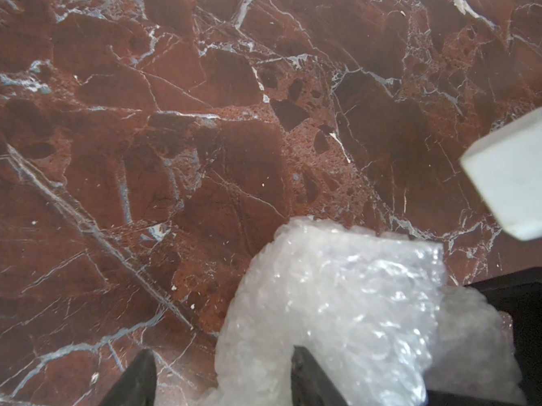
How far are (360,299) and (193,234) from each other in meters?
0.100

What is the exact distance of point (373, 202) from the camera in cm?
23.6

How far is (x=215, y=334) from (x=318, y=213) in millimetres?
107

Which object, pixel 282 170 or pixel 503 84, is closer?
pixel 282 170

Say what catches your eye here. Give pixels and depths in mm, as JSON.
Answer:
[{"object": "bubble wrap", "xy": [341, 302], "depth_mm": 107}]

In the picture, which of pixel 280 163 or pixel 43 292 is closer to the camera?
pixel 43 292

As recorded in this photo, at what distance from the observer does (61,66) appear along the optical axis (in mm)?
144

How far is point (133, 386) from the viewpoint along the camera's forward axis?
6.9cm

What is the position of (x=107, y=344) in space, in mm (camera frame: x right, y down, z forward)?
(-88, 72, 133)

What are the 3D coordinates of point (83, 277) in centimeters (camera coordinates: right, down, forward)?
(-10.2, 3.8, 13.2)

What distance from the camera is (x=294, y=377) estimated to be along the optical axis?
0.091 metres

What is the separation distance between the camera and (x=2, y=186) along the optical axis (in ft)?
0.398

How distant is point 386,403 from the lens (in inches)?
3.84

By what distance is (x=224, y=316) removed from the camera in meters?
0.165

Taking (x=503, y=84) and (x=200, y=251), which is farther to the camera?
(x=503, y=84)

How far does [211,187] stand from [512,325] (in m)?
0.165

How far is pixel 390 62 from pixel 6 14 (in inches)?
11.59

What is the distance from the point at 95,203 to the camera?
141 millimetres
